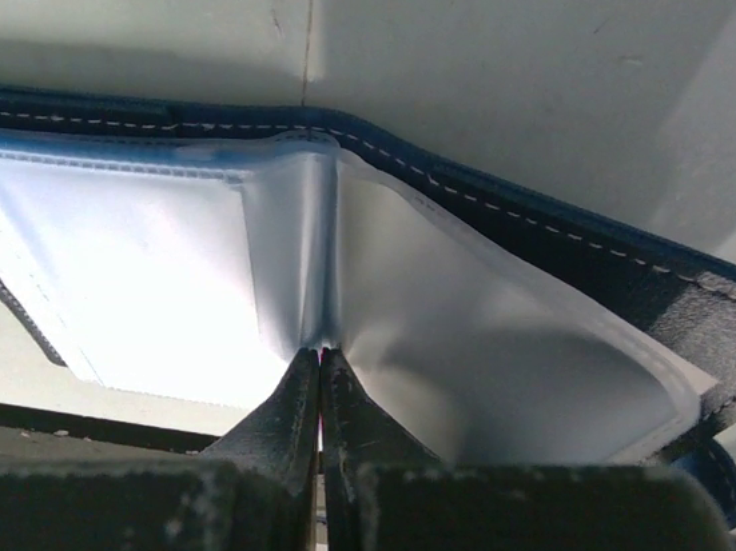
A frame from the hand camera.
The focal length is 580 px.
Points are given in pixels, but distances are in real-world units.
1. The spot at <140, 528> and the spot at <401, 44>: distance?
72mm
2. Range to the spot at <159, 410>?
199mm
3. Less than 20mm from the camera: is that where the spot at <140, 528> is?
no
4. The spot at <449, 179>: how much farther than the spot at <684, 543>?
60mm
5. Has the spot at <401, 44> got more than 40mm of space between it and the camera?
yes
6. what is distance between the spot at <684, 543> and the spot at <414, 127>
73mm
